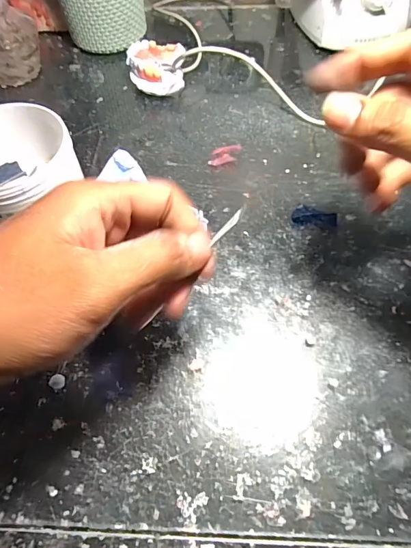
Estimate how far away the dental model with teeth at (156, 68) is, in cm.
39.4
